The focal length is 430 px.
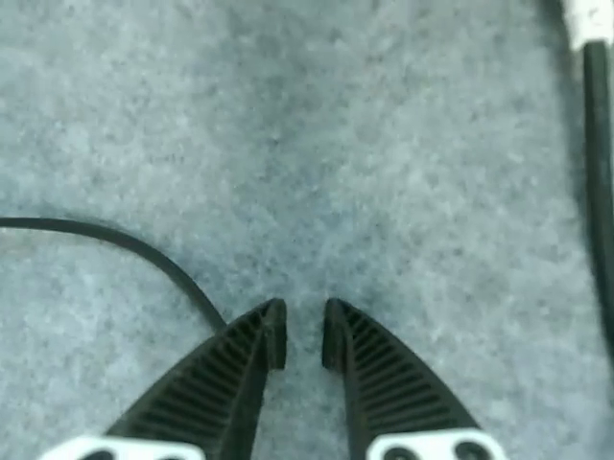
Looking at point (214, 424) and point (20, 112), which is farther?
point (20, 112)

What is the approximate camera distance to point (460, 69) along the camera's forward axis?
0.127 m

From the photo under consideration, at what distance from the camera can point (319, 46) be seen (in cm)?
13.6

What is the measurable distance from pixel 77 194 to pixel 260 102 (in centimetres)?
7.5

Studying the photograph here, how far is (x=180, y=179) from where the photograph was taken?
146 mm

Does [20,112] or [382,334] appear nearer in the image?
[382,334]

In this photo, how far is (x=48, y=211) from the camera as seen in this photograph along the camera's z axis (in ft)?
0.514

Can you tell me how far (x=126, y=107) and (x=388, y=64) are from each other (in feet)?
0.296

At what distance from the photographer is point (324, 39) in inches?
5.35

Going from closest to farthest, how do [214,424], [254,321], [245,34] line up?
[214,424] < [254,321] < [245,34]

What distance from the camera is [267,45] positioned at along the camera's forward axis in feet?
0.458

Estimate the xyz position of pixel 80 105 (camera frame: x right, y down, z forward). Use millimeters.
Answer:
(-84, -45, 155)

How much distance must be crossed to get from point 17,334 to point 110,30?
11.3cm

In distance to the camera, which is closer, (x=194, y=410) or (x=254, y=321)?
(x=194, y=410)

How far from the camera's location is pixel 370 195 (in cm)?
13.3

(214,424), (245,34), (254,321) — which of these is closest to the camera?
(214,424)

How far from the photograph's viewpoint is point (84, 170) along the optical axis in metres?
0.154

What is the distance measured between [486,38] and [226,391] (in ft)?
0.386

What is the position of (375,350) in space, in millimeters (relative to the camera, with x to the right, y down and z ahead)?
(14, 28, 101)

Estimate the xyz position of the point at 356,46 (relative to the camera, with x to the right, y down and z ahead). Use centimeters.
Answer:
(1.2, -5.7, 13.4)

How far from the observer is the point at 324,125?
0.136 m

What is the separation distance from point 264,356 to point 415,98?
0.086 metres
